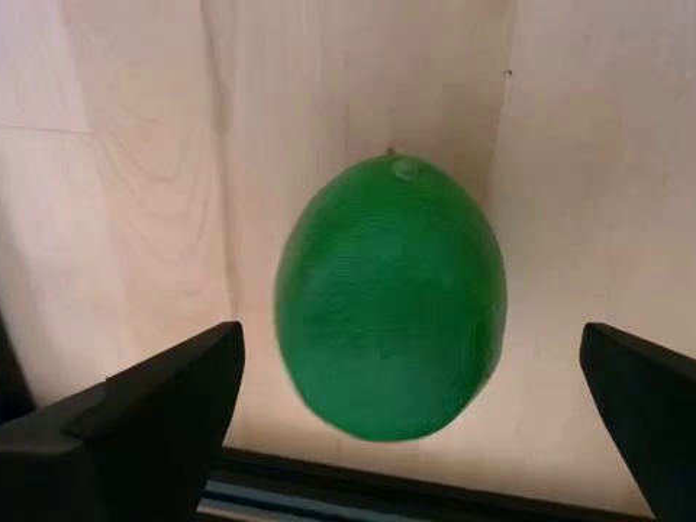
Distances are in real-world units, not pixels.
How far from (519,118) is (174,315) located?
15.2 cm

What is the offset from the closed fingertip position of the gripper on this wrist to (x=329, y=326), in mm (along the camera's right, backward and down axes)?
(-21, -5, -4)

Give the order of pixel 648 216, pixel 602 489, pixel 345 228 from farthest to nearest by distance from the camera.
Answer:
pixel 602 489, pixel 648 216, pixel 345 228

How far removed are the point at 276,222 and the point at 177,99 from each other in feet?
0.169

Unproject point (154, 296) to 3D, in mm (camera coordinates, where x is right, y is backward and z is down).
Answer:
(-79, -197, 15)

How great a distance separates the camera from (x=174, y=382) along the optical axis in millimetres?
79

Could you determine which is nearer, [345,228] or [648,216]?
[345,228]

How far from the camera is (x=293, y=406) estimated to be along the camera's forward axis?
0.676 ft

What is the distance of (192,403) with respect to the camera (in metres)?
0.081

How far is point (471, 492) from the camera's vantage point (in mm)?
203

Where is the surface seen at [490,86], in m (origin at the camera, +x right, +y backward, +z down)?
(0.042, -0.135, -0.051)

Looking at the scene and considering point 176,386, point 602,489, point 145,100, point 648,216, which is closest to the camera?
point 176,386

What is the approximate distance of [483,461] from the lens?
0.196 meters

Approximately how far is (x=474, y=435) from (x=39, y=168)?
200mm

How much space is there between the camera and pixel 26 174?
18.5cm

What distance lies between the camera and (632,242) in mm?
144

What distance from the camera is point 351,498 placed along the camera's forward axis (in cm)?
20.8

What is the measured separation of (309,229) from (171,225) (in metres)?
0.083

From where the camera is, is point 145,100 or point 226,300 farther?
point 226,300

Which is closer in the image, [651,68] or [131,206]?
[651,68]

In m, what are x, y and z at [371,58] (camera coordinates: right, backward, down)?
(0.007, -0.140, -0.060)

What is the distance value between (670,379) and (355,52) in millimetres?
116

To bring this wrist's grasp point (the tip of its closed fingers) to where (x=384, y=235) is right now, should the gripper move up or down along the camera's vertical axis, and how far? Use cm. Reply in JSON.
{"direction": "up", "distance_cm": 2.6}

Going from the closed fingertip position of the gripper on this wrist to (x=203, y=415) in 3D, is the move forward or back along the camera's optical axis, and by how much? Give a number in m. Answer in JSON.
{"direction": "back", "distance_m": 0.024}

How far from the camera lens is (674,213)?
138 mm

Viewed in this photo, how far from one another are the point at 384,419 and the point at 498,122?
92 millimetres

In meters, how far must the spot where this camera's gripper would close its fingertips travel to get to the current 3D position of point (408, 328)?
0.005
